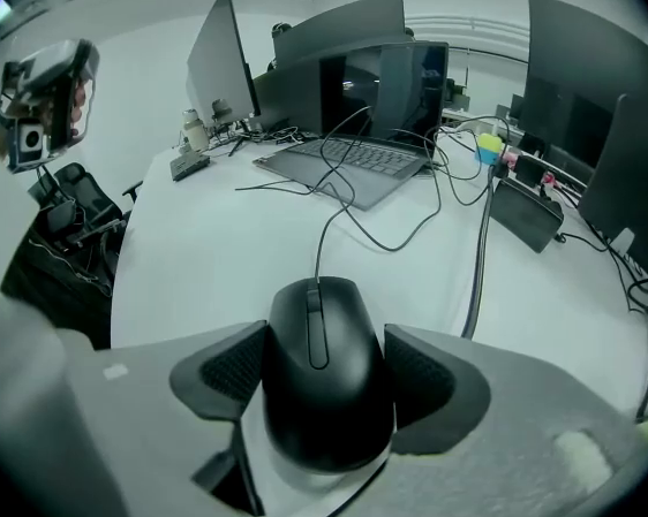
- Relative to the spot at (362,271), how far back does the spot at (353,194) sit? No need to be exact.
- about 6 centimeters
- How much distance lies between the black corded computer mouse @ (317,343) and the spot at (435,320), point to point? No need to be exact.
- about 7 centimeters
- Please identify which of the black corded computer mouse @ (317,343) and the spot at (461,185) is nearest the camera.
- the black corded computer mouse @ (317,343)
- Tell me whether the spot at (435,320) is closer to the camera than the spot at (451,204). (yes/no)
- yes
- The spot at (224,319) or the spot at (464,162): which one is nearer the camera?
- the spot at (224,319)
